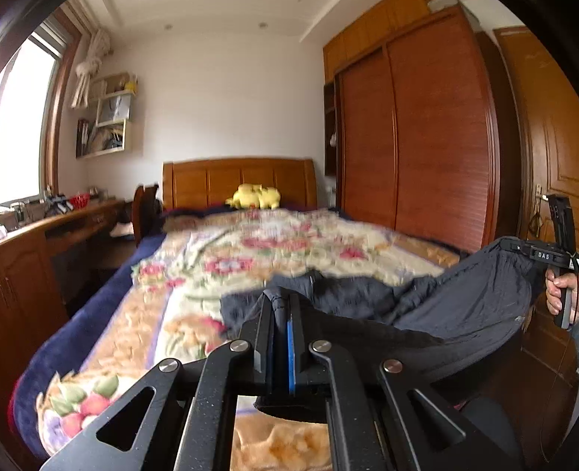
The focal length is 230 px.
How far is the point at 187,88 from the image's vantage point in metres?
1.670

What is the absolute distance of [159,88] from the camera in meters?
1.569

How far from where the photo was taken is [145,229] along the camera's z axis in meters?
1.225

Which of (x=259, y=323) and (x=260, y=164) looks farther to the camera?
(x=260, y=164)

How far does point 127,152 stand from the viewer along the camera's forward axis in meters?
1.626

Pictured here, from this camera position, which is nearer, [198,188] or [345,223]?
[345,223]

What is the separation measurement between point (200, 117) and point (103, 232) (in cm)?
130.0

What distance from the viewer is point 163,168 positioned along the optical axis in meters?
1.749

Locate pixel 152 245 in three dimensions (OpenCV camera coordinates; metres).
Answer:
(-0.732, 0.049, 1.071)

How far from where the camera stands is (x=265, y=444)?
0.208 meters

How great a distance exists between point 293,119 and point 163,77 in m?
1.368

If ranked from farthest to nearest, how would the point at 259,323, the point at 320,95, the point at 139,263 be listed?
the point at 320,95 > the point at 139,263 > the point at 259,323

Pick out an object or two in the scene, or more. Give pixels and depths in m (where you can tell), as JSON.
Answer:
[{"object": "yellow plush toy", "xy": [255, 195], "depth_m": 1.838}, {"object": "floral bed cover", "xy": [271, 247], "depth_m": 1.107}, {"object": "wooden headboard", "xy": [238, 180], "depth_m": 1.968}, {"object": "tall wooden wardrobe", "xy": [409, 136], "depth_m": 1.156}, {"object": "dark grey jacket", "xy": [454, 303]}]

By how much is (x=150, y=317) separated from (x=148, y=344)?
4.58 inches

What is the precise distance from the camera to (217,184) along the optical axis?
1.909m

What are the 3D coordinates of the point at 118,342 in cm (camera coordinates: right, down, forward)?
(-38.7, 23.8, 37.0)

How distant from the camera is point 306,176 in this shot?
7.188 feet

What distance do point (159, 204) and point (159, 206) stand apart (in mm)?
20
